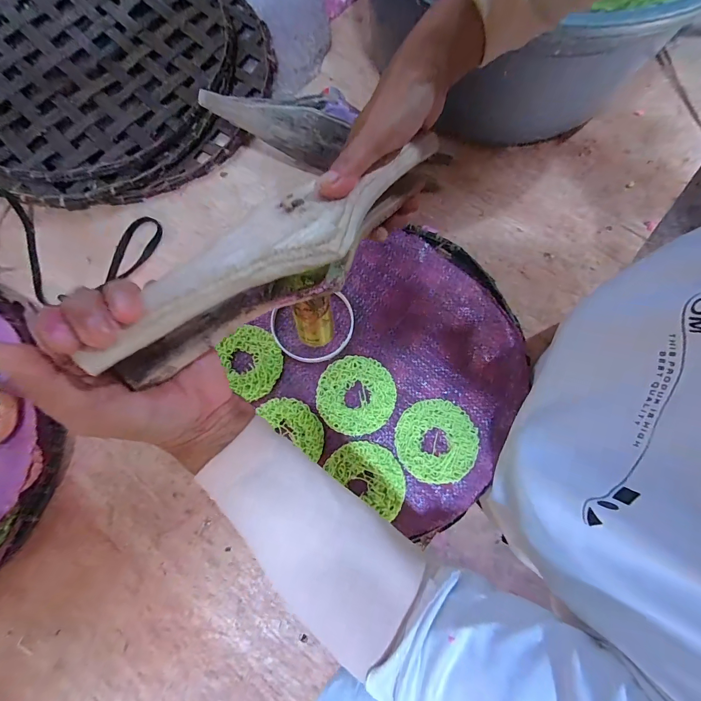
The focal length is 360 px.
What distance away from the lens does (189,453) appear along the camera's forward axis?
0.23 meters

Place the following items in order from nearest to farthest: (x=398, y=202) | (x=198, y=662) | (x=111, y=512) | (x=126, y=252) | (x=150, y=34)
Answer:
(x=398, y=202) < (x=198, y=662) < (x=111, y=512) < (x=126, y=252) < (x=150, y=34)

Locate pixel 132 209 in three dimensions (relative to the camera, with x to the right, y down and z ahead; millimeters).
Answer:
(-268, -173, 437)

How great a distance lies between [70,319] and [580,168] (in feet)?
1.81

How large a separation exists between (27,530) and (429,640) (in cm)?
39.4

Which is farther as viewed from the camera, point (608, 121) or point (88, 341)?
point (608, 121)

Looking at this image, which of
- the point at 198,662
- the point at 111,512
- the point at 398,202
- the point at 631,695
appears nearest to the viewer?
the point at 631,695

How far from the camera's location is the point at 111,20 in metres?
0.48

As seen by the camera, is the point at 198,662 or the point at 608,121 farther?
the point at 608,121

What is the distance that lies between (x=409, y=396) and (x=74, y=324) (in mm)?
287

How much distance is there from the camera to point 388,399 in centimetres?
36.5

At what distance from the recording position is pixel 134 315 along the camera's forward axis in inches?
7.00

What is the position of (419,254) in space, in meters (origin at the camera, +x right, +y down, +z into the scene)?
(0.080, -0.111, 0.409)

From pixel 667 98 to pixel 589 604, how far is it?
0.60 m

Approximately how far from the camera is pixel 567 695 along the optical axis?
157 millimetres

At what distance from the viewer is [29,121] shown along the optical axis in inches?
17.56

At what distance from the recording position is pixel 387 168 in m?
0.25

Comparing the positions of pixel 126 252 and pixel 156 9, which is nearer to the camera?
pixel 126 252

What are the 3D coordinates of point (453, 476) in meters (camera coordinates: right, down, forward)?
(0.100, 0.122, 0.345)

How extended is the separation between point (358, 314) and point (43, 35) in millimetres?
582

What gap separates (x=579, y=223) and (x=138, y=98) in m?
0.57

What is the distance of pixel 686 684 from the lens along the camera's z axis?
5.46 inches

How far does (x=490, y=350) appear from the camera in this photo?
37.8 centimetres
